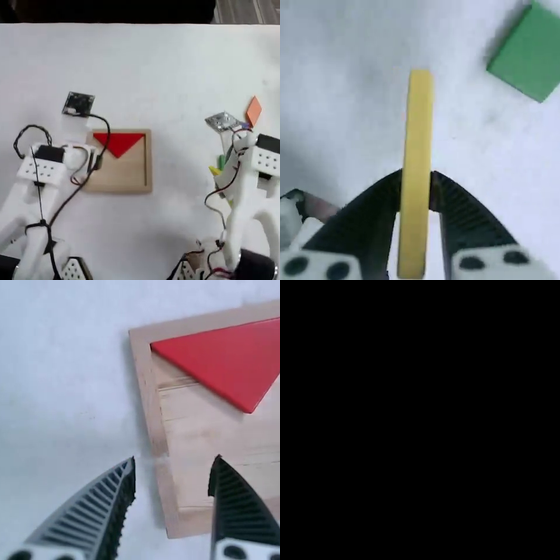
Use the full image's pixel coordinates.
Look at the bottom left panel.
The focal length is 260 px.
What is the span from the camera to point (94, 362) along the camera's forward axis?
0.154 meters

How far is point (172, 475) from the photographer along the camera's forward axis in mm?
155

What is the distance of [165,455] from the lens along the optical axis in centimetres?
15.0

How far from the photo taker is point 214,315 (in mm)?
142

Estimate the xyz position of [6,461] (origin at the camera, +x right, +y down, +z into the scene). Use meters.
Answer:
(-0.079, 0.024, 0.160)

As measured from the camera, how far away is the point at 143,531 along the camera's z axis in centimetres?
15.9

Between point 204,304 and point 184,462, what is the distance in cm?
9.2

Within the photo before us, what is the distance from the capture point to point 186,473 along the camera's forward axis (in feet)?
0.507

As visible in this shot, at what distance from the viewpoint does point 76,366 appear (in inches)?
6.09

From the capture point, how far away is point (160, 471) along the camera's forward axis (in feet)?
0.500

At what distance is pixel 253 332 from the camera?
14.3 cm

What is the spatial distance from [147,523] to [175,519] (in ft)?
0.057

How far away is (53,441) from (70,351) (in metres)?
0.054

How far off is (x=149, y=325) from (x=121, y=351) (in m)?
0.021

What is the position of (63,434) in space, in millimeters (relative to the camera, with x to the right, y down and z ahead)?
(-45, 9, 157)

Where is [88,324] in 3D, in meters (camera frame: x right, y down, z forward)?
(-0.029, -0.055, 0.153)

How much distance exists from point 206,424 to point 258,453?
0.035 metres

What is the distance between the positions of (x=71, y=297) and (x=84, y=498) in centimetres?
11.4
